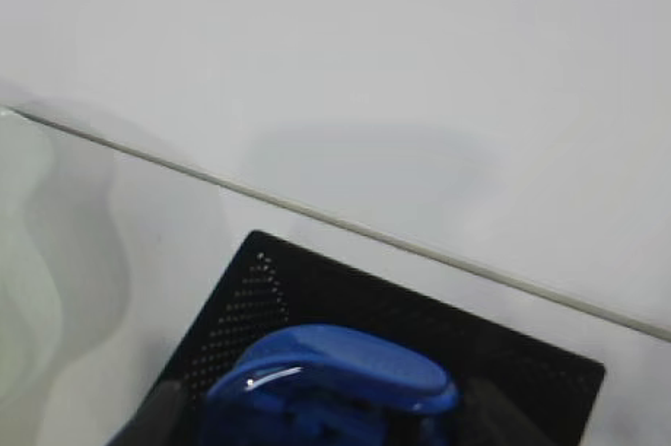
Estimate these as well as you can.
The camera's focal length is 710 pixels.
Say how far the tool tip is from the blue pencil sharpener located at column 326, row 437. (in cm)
1.2 cm
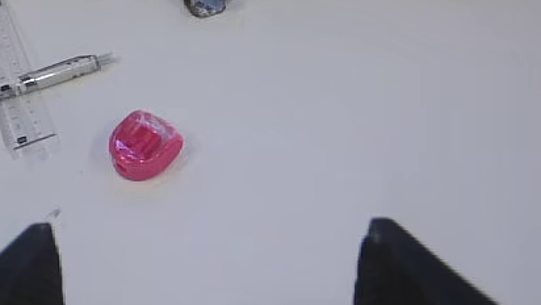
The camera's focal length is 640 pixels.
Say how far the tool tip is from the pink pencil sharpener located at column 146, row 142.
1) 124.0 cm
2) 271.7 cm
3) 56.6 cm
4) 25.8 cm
4
